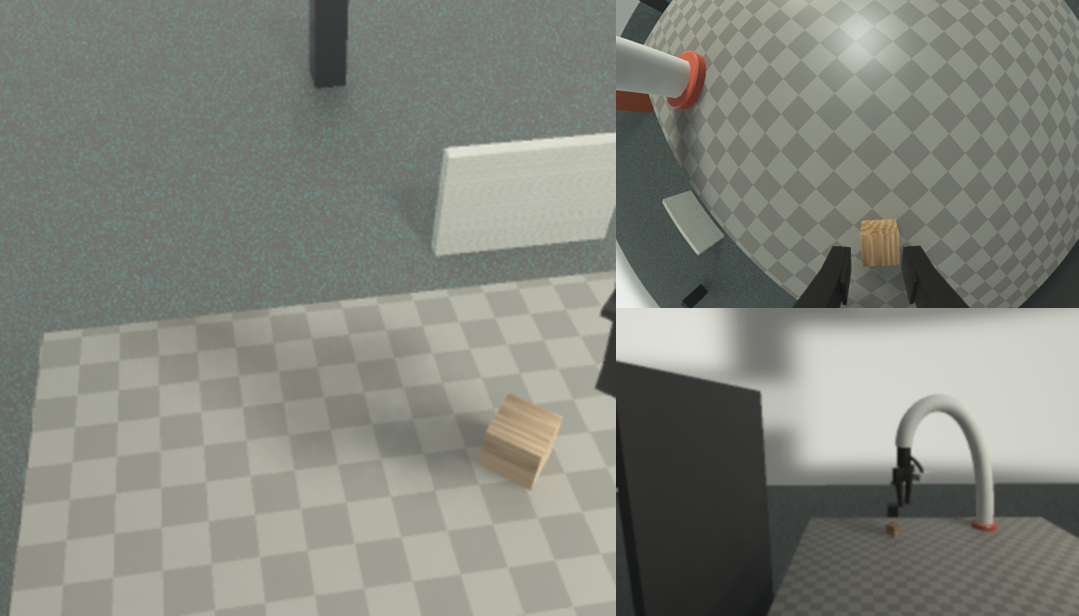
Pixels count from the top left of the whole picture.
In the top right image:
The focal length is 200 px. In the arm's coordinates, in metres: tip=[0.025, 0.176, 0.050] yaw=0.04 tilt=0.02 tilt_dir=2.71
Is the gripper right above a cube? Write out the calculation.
Cube: at (879, 242)
Spot straight below the gripper: (875, 199)
Offset right in the image ≈ 0.005 m
Offset up in the image ≈ -0.033 m
Image right, in the arm's axes = (cos(yaw), sin(yaw)) = (cos(0.04), sin(0.04)) = (0.999, 0.040)
Image up, in the arm's axes = (-sin(yaw), cos(yaw)) = (-0.040, 0.999)
Move = offset right · image right + offset up · image up = 0.005 · (0.999, 0.040) + (-0.033) · (-0.040, 0.999) = (0.006, -0.033) m
Goal = tip + move = (0.025, 0.176) + (0.006, -0.033) = (0.031, 0.143) m
Length of the move = √(0.006² + (-0.033)²) = 0.034 m
Lined up (within 0.02 m)? 0.034 ≥ 0.02, so no
